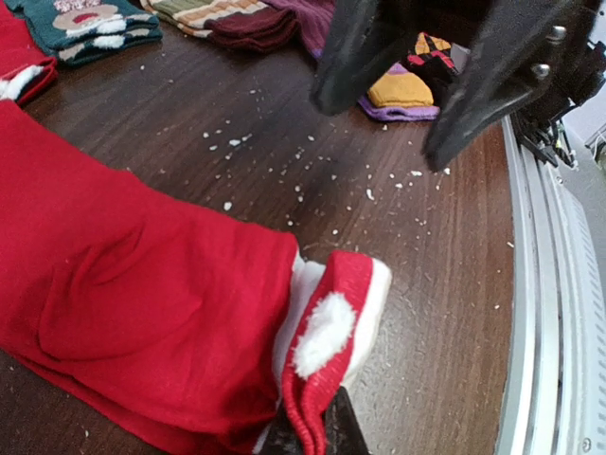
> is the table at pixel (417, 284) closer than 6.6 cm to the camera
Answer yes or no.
no
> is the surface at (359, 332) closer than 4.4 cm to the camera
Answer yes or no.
no
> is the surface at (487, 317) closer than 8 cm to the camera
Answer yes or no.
no
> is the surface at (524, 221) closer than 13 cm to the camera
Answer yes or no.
no
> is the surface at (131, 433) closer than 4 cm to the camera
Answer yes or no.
no
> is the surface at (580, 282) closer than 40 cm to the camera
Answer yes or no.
yes
